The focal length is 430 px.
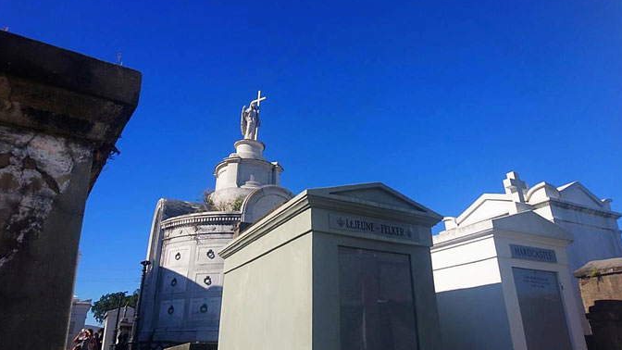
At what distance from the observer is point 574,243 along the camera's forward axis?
11950mm

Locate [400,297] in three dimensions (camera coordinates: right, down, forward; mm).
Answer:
(1166, 1602, 5566)

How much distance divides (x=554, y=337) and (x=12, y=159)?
26.6 ft

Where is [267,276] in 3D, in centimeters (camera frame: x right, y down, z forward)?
(-62, 142, 596)

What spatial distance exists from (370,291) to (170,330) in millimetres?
12809

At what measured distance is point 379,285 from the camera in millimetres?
5444

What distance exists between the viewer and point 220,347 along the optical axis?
7072mm

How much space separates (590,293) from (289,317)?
320 inches

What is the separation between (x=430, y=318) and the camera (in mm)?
5702

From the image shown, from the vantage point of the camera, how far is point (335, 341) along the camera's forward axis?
4782mm

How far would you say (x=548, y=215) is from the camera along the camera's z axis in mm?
11819

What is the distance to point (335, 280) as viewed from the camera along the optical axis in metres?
5.05

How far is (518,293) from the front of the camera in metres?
7.05

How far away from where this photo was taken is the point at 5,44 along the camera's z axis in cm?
189

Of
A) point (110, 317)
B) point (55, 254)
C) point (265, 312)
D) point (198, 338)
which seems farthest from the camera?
point (110, 317)

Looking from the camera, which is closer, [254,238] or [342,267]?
[342,267]

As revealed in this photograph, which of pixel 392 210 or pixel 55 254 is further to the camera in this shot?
pixel 392 210

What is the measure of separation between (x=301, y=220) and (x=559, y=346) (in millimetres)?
5233

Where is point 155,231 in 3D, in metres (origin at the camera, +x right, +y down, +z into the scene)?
(-6.76, 2.49, 18.57)

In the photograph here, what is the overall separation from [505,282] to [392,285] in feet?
8.29

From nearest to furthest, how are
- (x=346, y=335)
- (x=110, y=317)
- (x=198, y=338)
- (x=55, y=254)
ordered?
(x=55, y=254)
(x=346, y=335)
(x=198, y=338)
(x=110, y=317)

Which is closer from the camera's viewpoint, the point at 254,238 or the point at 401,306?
the point at 401,306

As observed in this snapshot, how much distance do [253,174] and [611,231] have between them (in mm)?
15386
